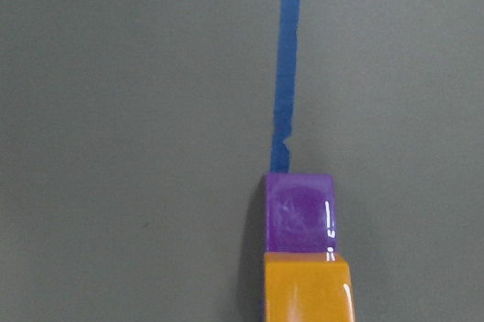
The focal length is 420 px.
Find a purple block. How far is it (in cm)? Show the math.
Position in the image: (299, 199)
Endpoints: (266, 212), (333, 212)
Size in pixels = 333 - 266 = 67 px
Actual size ≈ 3.0 cm
Depth = focal length · actual size / size in pixels = 420 · 3.0 / 67 = 18.8 cm
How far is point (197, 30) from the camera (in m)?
0.214
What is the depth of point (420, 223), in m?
0.214
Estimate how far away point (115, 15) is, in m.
0.213
